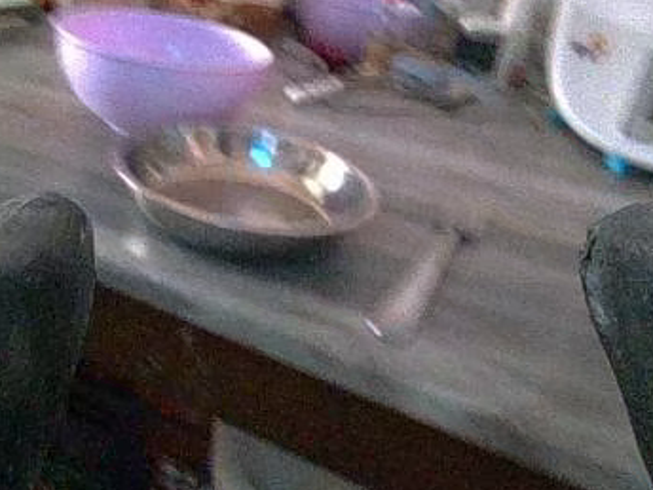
distance from camera to point (158, 331)? Measure in centimetres. A rough figure will do. Number only.
=> 36
What is the depth value of point (595, 206)? Measure in centimetres. A rough figure will do. Number only.
=> 55
Can you see whether point (67, 217) or point (388, 350) is farther from the camera?
=> point (388, 350)
What distance separates point (2, 356) from the camera? Measure in centimetres. A rough figure will do. Number only.
=> 7
